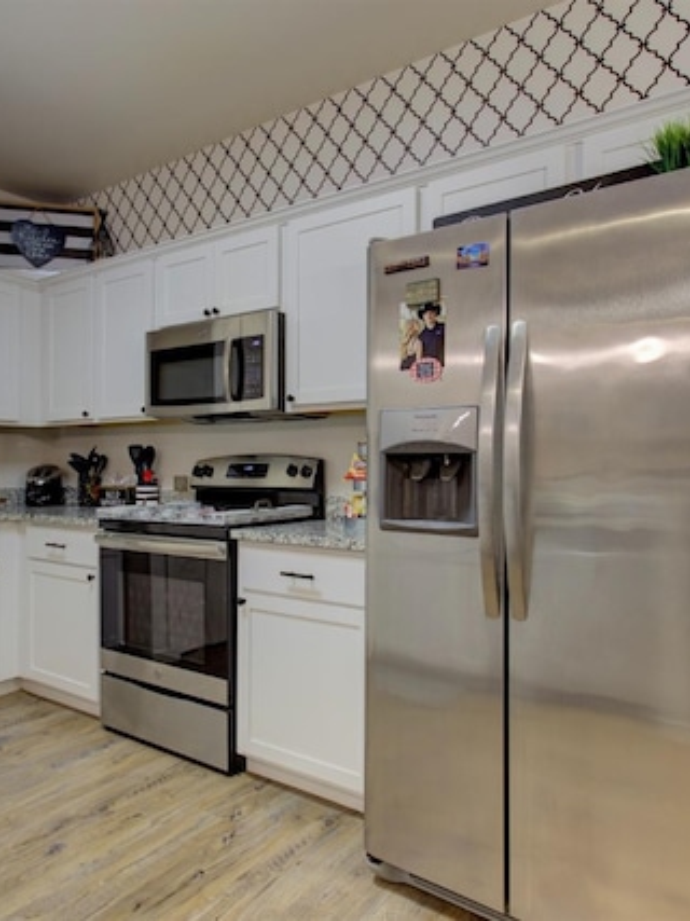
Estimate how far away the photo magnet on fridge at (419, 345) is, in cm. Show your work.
Opposite edges: (426, 301), (421, 381)
Physical size: about 20.5 cm
Apparent size = sqrt((426 - 421)^2 + (381 - 301)^2) = 80 px
Focal length: about 670 px
Depth = focal length * physical size / apparent size = 670 * 20.5 / 80 = 171.7 cm
